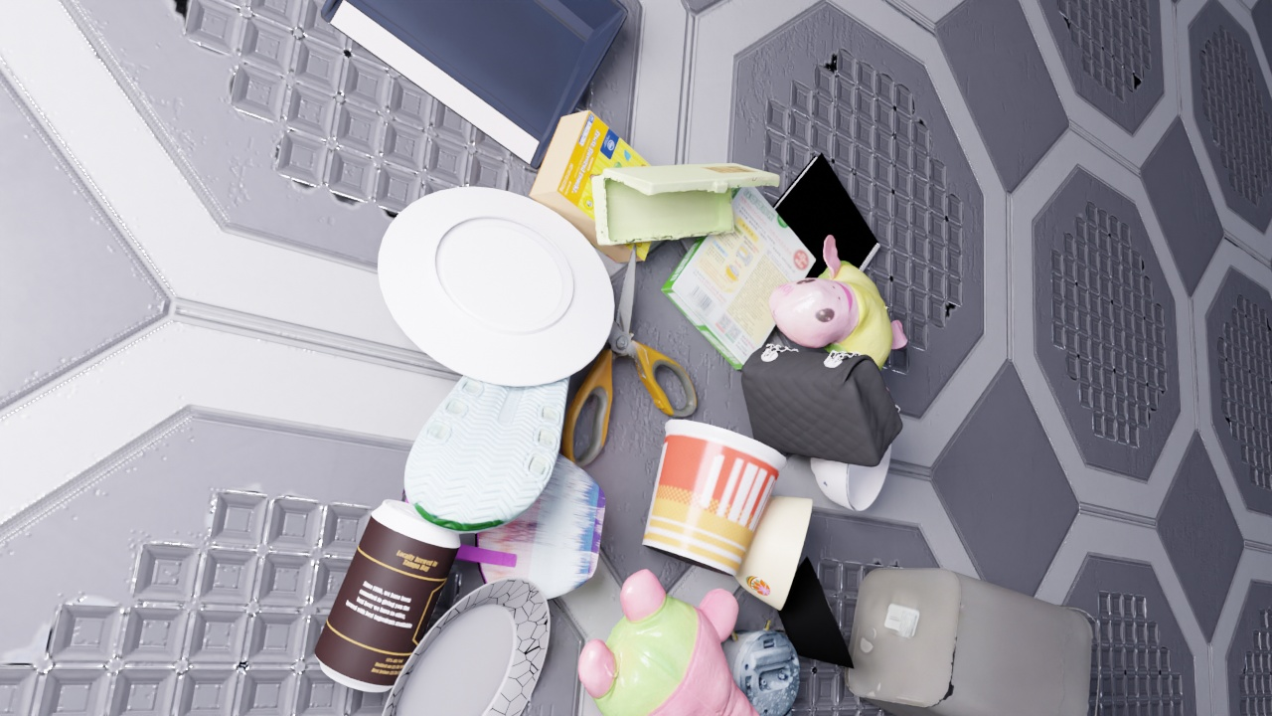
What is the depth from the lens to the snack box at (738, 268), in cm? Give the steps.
Edge pixels: (786, 223), (698, 330)
Actual size across the line of sight ≈ 15.3 cm
Size in the image = √((786 − 698)² + (330 − 223)²) = 139 px
Focal length ≈ 910 px
Depth = focal length × actual size ÷ size in the image = 910 × 15.3 ÷ 139 = 100.2 cm
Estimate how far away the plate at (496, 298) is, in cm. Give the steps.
Edge pixels: (378, 285), (612, 285)
Actual size across the line of sight ≈ 20.1 cm
Size in the image = 612 − 378 = 234 px
Depth = focal length × actual size ÷ size in the image = 910 × 20.1 ÷ 234 = 78.2 cm
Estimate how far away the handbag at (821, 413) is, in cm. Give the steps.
Edge pixels: (745, 403), (896, 404)
Actual size across the line of sight ≈ 16.1 cm
Size in the image = √((896 − 745)² + (404 − 403)²) = 151 px
Depth = focal length × actual size ÷ size in the image = 910 × 16.1 ÷ 151 = 97.0 cm
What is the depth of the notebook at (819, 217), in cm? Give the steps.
Edge pixels: (812, 155), (867, 268)
Actual size across the line of sight ≈ 15.3 cm
Size in the image = √((867 − 812)² + (268 − 155)²) = 126 px
Depth = focal length × actual size ÷ size in the image = 910 × 15.3 ÷ 126 = 110.5 cm
